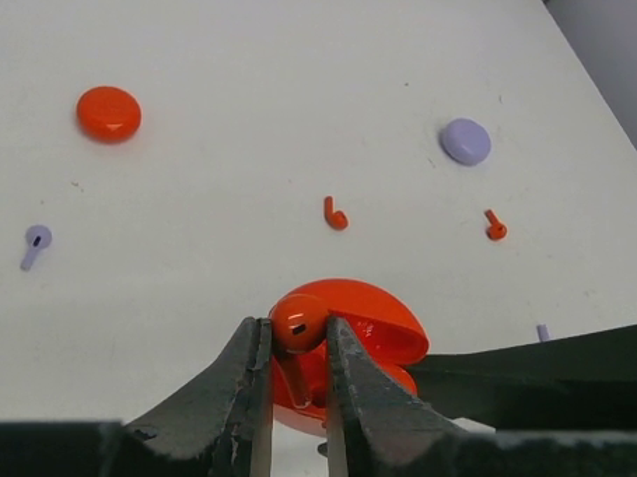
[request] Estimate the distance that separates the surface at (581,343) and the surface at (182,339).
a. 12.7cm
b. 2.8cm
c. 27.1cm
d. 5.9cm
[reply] c.
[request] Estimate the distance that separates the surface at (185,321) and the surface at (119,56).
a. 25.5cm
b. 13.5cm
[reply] a.
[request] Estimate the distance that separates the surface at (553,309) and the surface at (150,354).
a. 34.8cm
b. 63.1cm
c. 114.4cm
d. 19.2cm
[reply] a.
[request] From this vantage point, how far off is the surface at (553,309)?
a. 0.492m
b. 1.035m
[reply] a.
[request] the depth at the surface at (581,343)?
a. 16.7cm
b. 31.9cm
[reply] a.
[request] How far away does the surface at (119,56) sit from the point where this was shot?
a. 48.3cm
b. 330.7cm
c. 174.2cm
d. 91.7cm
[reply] a.
